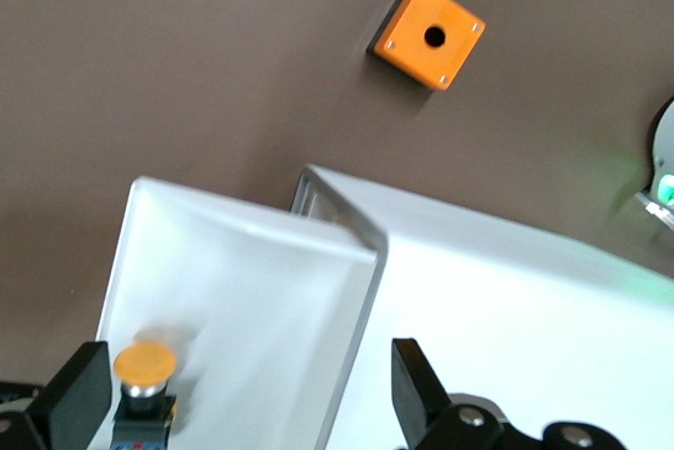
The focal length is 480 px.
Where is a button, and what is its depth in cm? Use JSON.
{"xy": [142, 369], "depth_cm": 29.8}
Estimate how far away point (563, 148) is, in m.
0.556
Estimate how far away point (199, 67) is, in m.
0.493
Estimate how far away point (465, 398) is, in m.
0.261
